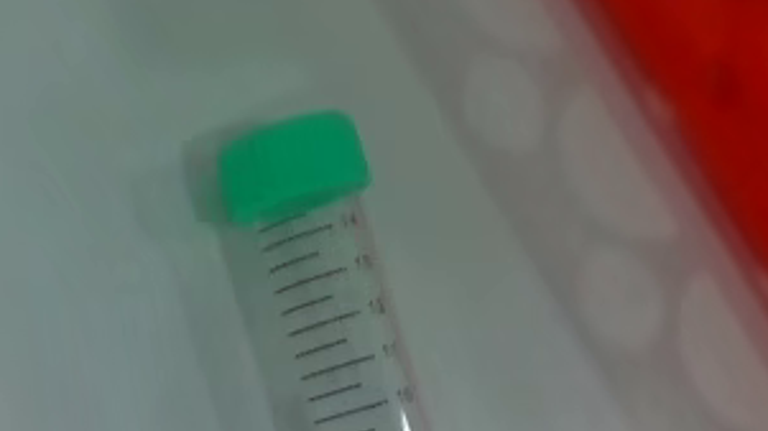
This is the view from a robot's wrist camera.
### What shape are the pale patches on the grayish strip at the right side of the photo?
They are rounded, like circles or ovals.

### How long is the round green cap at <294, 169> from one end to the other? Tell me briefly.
Roughly 20 millimetres at its longest.

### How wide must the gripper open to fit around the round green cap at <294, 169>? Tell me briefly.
Best guess: 12 millimetres.

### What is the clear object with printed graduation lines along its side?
A graduated plastic tube

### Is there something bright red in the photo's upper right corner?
Yes, a bright red area fills the upper right corner.

